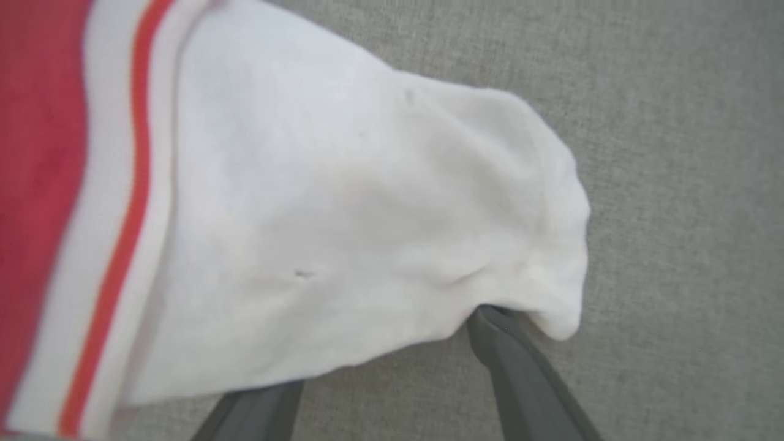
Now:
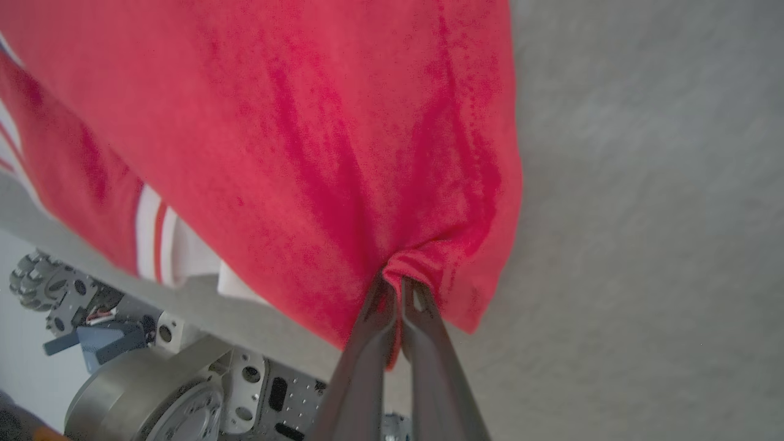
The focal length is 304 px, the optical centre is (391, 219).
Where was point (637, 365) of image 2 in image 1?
out of view
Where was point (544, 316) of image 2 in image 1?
out of view
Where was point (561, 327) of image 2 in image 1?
out of view
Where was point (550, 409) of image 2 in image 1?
out of view
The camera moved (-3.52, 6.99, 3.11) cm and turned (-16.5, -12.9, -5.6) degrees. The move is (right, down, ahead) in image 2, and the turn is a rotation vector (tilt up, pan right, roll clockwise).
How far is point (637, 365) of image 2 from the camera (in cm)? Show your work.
In image 1: out of view, so can't triangulate
Estimated depth ≈ 10.8 cm
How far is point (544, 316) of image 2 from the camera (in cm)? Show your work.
In image 1: out of view, so can't triangulate
Estimated depth ≈ 11.1 cm
